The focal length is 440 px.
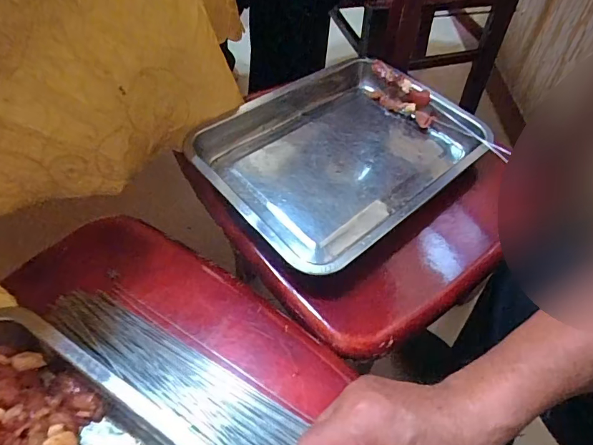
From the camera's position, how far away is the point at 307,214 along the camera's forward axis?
521mm

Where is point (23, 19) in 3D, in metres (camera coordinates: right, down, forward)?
(-0.213, -0.160, 0.354)

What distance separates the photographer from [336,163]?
566mm

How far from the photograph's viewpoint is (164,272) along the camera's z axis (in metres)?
0.469

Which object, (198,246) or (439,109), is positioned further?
(198,246)

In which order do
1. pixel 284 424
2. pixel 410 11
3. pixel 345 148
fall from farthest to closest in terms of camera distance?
pixel 410 11, pixel 345 148, pixel 284 424

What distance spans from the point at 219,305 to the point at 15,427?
0.182 metres

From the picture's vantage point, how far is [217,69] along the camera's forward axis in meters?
0.525

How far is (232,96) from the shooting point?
22.13 inches

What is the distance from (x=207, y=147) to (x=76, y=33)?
0.198 metres

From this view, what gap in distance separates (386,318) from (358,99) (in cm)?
37.3

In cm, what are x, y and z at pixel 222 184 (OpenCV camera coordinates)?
(-8.1, -4.2, 49.4)

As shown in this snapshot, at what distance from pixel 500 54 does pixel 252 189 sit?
1013 millimetres

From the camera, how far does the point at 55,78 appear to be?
41.0 cm

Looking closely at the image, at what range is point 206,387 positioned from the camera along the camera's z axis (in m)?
0.397

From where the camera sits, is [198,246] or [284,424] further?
[198,246]

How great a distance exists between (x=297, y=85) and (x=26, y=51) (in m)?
0.338

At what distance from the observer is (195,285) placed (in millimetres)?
461

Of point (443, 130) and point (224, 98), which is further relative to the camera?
point (443, 130)

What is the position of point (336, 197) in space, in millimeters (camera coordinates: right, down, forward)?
(50, -31, 533)

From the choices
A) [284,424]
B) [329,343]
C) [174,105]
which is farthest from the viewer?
[174,105]

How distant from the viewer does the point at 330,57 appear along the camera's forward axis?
152.3cm

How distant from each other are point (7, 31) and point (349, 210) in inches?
14.28
